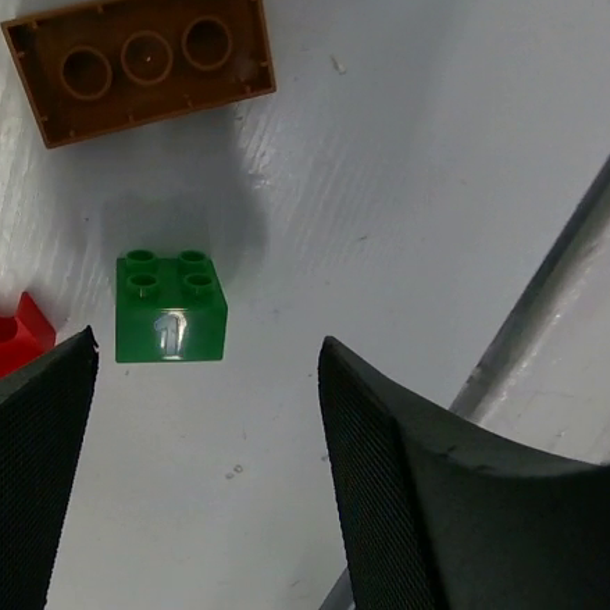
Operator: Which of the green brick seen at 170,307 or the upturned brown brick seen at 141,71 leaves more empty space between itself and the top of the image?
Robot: The green brick
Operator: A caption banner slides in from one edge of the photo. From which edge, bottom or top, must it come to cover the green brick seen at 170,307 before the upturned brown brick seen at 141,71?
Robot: Bottom
